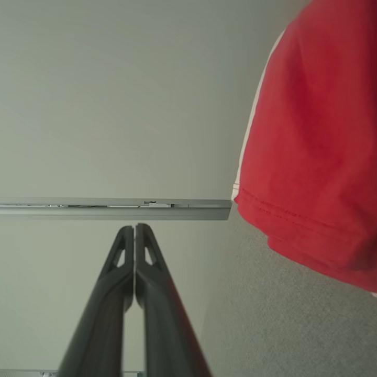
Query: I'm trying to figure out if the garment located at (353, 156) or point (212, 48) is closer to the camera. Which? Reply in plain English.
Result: The garment located at (353, 156) sits closer.
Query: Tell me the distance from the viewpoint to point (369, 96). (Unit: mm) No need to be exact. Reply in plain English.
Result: 129 millimetres or so.
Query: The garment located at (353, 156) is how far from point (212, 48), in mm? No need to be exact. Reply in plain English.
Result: Just about 548 millimetres.
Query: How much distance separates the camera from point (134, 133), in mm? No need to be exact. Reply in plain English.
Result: I'd estimate 660 millimetres.
